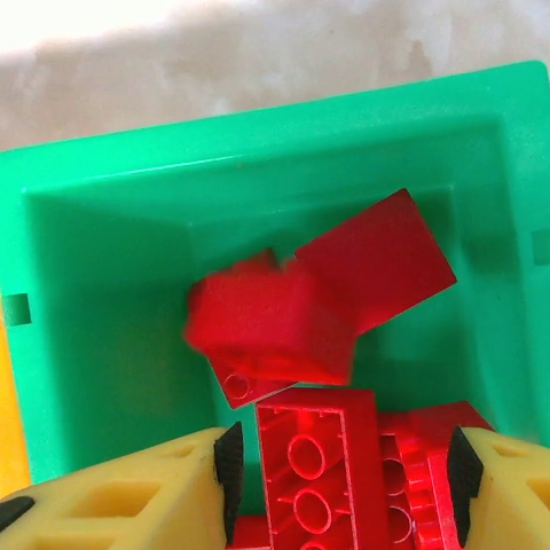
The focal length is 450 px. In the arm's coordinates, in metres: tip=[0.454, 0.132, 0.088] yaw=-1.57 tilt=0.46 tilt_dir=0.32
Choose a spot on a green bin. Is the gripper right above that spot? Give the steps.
Green bin: at (284, 126)
Where the gripper would land: (362, 403)
Error right in the picture ~ -0.011 m
Error up in the picture ~ 0.066 m
Picture right, in the arm's axes = (cos(yaw), sin(yaw)) = (cos(-1.57), sin(-1.57)) = (0.001, -1.000)
Picture up, in the arm's axes = (-sin(yaw), cos(yaw)) = (1.000, 0.001)
Move = error right * picture right + error up * picture up = -0.011 * (0.001, -1.000) + 0.066 * (1.000, 0.001) = (0.066, 0.011) m
Goal = tip + move = (0.454, 0.132) + (0.066, 0.011) = (0.520, 0.143) m
Length of the move = sqrt(0.066**2 + 0.011**2) = 0.067 m
Lined up (within 0.02 m)? 0.067 >= 0.02, so no
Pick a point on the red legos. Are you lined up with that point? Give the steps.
Red legos: at (319, 470)
Where the gripper would land: (362, 403)
Error right in the picture ~ -0.012 m
Error up in the picture ~ -0.019 m
Picture right, in the arm's axes = (cos(yaw), sin(yaw)) = (cos(-1.57), sin(-1.57)) = (0.001, -1.000)
Picture up, in the arm's axes = (-sin(yaw), cos(yaw)) = (1.000, 0.001)
Move = error right * picture right + error up * picture up = -0.012 * (0.001, -1.000) + (-0.019) * (1.000, 0.001) = (-0.019, 0.012) m
Goal = tip + move = (0.454, 0.132) + (-0.019, 0.012) = (0.435, 0.144) m
Length of the move = sqrt((-0.019)**2 + 0.012**2) = 0.022 m
Lined up (within 0.02 m)? 0.022 >= 0.02, so no
